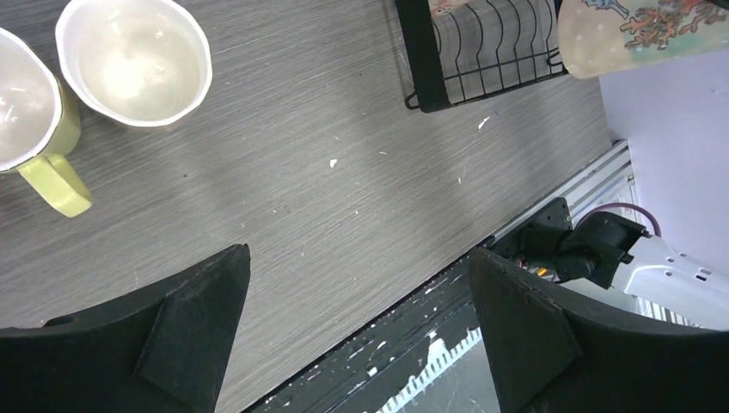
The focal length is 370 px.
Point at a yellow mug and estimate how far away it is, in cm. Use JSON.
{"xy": [39, 111], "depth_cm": 27.9}
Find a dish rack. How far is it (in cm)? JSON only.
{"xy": [481, 49], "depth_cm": 48.7}
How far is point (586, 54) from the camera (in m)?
0.343
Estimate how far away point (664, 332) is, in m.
0.058
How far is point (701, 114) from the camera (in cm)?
57.4
